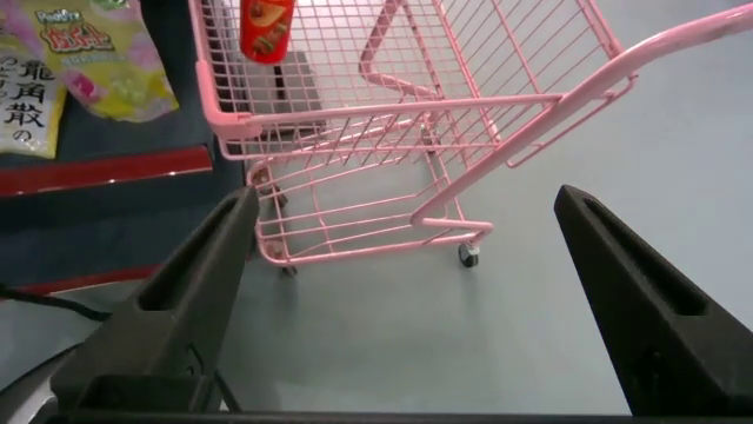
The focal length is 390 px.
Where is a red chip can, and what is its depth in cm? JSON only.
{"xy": [267, 27], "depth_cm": 48.8}
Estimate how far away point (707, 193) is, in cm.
139.9
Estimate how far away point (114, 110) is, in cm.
55.5
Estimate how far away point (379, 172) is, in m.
1.169
